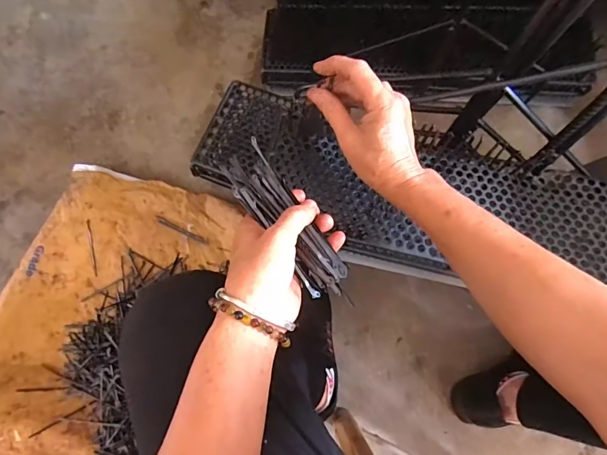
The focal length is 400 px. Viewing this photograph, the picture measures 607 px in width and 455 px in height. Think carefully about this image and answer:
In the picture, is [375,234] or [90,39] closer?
[375,234]

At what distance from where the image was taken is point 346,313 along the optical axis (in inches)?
29.62

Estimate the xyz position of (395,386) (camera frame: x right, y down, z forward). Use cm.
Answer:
(16.4, 28.6, 72.2)

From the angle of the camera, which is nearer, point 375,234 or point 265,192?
point 265,192

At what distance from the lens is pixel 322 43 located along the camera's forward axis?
75.4 centimetres

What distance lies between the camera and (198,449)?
0.252m

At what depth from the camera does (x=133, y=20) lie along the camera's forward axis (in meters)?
0.909

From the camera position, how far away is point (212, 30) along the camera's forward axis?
0.903m

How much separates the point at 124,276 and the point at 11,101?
488 millimetres

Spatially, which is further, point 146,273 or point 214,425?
point 146,273

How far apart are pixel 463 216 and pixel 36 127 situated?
897 mm

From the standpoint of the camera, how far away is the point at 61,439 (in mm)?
667

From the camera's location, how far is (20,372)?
699 mm

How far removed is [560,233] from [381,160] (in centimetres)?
23.9

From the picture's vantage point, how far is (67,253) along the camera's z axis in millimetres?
750

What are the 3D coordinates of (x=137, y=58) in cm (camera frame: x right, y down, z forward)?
(-37.1, -37.8, 88.3)

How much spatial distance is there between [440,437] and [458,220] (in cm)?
53.9

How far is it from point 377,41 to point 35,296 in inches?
31.16

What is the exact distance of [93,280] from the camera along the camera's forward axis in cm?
76.2

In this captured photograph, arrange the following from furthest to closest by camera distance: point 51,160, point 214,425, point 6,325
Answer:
point 51,160
point 6,325
point 214,425

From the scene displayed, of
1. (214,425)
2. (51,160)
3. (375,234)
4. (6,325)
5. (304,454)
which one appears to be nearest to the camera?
(214,425)

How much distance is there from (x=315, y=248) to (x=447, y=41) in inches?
19.42

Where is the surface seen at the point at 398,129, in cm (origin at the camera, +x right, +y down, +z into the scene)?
(8.1, -8.4, 34.5)
